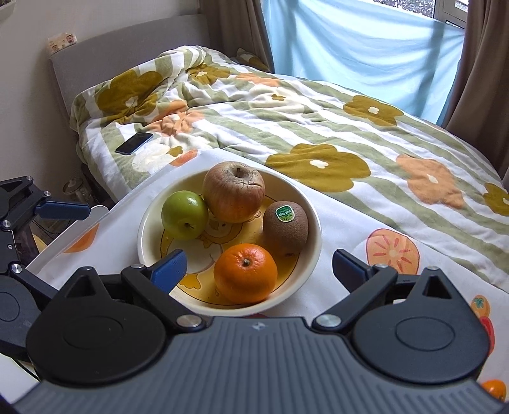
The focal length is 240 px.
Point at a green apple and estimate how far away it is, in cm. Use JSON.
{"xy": [184, 214], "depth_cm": 24.0}
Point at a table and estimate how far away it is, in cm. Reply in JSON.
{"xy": [343, 223], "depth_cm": 29.6}
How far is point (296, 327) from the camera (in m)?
0.055
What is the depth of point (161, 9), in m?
1.052
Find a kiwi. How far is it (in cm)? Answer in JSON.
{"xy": [285, 225], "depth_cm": 24.1}
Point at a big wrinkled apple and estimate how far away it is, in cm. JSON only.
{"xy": [233, 190], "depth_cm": 24.6}
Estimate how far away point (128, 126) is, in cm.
80.4
